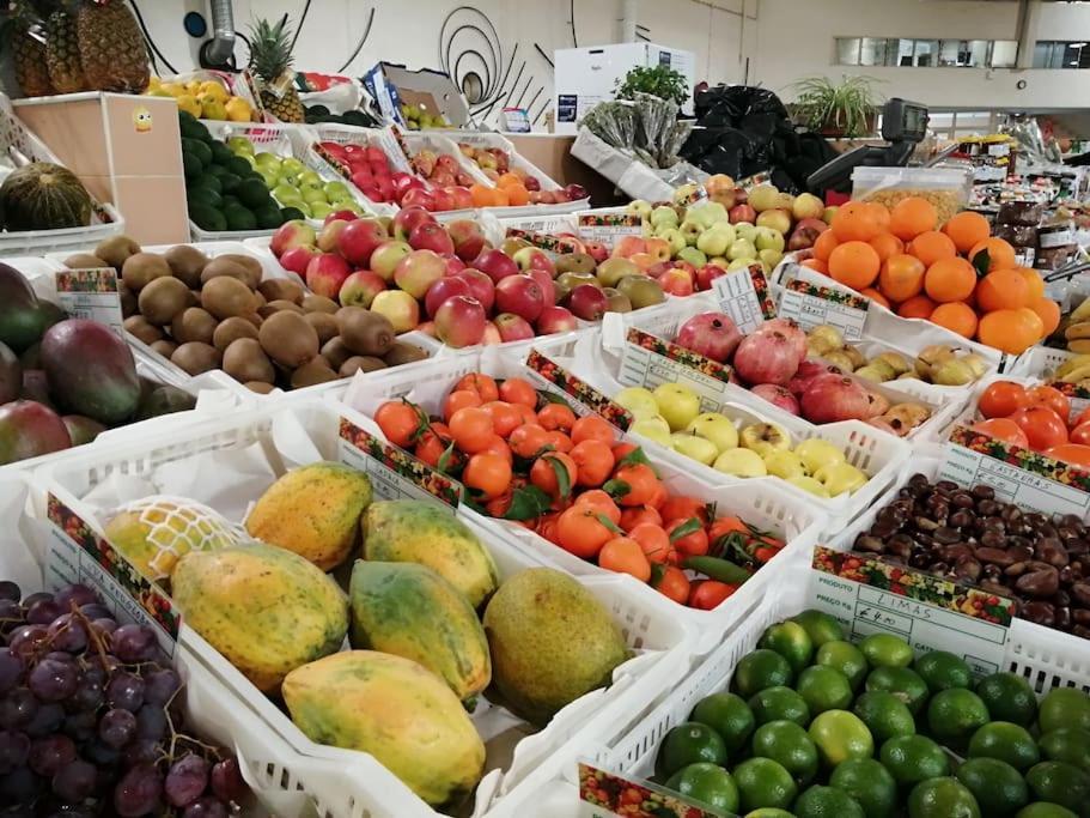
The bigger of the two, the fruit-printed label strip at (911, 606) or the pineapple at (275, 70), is the pineapple.
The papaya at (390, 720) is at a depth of ninety centimetres.
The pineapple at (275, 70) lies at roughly three hundred thirty-five centimetres from the camera.
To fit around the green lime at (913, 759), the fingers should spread four centimetres.
